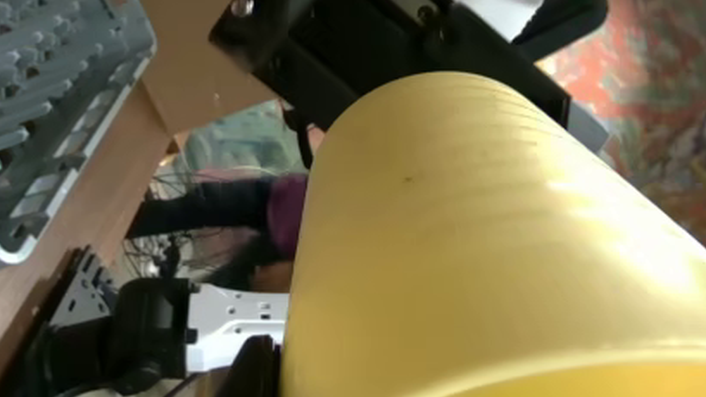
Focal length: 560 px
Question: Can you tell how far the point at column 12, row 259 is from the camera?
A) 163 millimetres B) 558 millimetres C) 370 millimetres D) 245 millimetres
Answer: C) 370 millimetres

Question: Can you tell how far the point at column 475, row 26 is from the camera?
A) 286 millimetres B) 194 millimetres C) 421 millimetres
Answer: B) 194 millimetres

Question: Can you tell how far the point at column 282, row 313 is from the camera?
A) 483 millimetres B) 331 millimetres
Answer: A) 483 millimetres

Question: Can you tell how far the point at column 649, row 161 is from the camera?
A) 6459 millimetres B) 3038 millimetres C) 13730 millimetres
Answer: B) 3038 millimetres

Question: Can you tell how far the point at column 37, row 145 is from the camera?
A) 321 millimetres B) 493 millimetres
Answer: B) 493 millimetres

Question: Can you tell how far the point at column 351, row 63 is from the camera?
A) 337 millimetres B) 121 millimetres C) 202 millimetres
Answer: C) 202 millimetres

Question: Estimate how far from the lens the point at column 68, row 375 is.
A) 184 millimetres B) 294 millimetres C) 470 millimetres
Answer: C) 470 millimetres

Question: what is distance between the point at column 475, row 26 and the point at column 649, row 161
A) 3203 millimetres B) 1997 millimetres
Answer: A) 3203 millimetres

